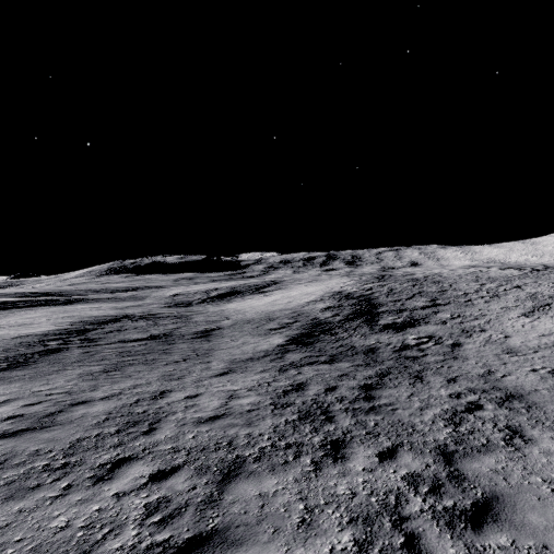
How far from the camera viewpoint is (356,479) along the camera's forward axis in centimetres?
574

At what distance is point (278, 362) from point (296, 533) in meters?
9.57

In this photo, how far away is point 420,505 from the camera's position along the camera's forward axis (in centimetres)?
499

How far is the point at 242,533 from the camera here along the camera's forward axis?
4.56 m

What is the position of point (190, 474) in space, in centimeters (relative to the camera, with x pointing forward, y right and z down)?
(603, -147, 345)

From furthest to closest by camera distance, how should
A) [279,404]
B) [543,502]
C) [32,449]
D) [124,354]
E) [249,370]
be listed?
[124,354] > [249,370] > [279,404] > [32,449] > [543,502]

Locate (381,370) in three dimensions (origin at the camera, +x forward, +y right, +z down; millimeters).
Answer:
(12562, 3908, 3529)

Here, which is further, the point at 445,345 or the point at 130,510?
the point at 445,345

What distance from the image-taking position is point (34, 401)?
9942 millimetres

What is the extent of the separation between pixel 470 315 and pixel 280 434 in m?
18.8

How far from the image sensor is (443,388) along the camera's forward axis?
34.1 feet

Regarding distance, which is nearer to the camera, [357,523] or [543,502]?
[357,523]

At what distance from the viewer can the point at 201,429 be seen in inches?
309

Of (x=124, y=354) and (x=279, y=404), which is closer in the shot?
(x=279, y=404)

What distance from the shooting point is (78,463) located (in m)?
6.58

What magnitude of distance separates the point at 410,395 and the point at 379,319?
39.3ft

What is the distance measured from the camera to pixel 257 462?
6.37 metres

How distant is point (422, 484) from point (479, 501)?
84cm

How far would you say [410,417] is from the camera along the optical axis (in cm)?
829

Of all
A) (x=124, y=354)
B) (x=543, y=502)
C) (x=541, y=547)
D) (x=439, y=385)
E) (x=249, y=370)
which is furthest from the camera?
(x=124, y=354)

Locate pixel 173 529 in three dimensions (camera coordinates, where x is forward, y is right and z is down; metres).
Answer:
(4.70, -1.39, 3.43)

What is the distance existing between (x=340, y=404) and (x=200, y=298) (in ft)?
111

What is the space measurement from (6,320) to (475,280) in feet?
135
